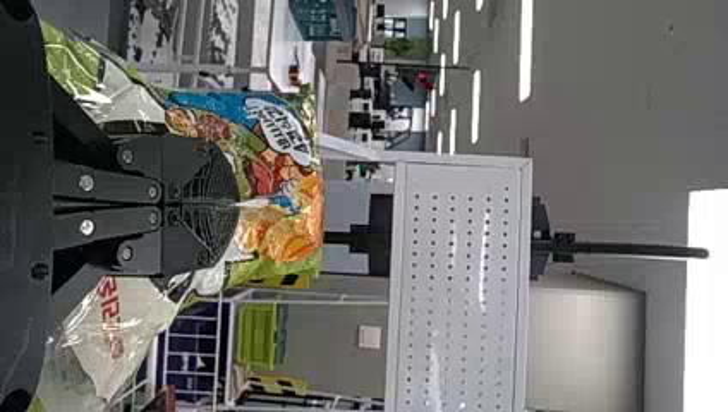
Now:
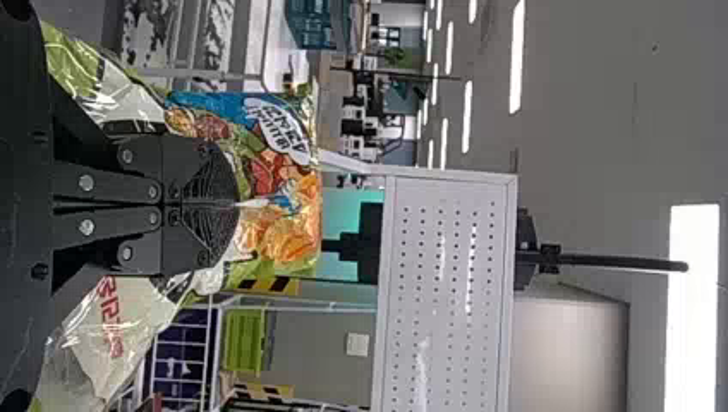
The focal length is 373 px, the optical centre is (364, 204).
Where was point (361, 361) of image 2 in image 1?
[374, 353]
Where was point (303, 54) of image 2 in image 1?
[308, 46]
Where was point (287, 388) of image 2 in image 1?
[301, 381]
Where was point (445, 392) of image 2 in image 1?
[460, 383]
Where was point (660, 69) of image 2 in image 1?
[676, 50]
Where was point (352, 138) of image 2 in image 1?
[360, 131]
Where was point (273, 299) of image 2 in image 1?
[285, 292]
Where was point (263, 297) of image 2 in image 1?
[275, 291]
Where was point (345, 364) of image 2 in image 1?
[358, 357]
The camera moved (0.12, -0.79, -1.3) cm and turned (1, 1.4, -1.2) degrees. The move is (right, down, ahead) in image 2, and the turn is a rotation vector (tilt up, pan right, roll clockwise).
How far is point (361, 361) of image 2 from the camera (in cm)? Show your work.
Same point in image 1: (374, 353)
Lens distortion: small
Corrected for the turn = (374, 353) rotated by (-1, -1.4, 1.2) degrees = (362, 361)
Disparity in x = 362 - 361 = 1 px, too small to triangulate
Estimated depth ≈ 216.4 cm
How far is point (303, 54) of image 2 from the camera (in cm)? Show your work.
Same point in image 1: (308, 46)
Lens distortion: small
Corrected for the turn = (308, 46) rotated by (-1, -1.4, 1.2) degrees = (302, 52)
Disparity in y = 52 - 54 = -2 px, too small to triangulate
Estimated depth ≈ 191.6 cm
